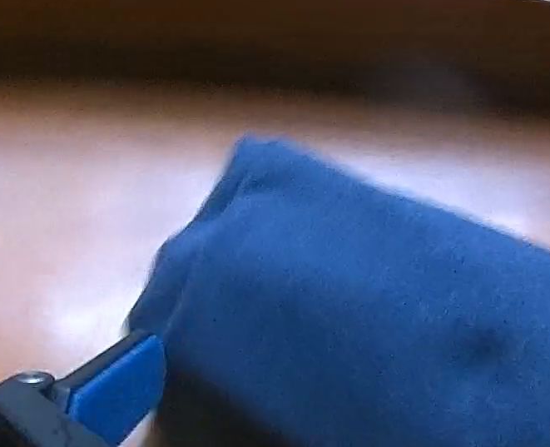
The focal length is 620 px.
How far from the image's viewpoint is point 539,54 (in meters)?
0.431

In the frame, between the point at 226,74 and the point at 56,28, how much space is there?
0.414ft

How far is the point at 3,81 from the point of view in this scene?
371 millimetres

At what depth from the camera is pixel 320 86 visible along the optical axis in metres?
0.408

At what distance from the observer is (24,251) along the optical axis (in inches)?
11.01

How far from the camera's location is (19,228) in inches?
11.38

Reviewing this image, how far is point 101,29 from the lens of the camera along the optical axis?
0.403 meters

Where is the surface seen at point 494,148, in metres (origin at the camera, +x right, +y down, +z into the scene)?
(0.142, -0.048, 0.380)

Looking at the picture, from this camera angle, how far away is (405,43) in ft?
1.400

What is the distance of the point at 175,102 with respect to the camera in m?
0.378

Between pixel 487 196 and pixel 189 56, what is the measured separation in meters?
0.224

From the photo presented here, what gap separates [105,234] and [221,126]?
10.6 cm

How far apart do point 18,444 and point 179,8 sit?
0.363 m

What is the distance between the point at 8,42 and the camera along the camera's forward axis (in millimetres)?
397

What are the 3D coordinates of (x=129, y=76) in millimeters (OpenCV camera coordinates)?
(-98, -95, 392)

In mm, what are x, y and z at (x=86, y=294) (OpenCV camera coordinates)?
(-86, 32, 270)

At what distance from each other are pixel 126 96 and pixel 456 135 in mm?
214

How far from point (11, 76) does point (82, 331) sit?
0.208 metres
